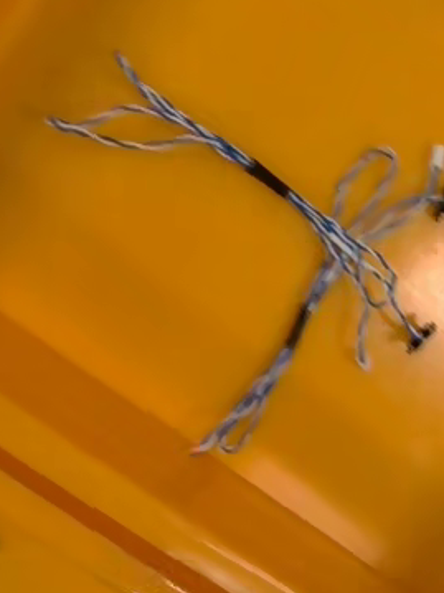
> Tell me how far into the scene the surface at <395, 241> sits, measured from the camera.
27.7 cm.
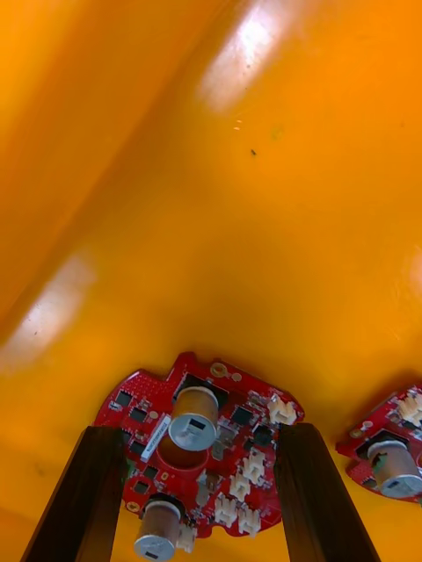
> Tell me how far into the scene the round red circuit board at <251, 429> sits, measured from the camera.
13.0 cm.
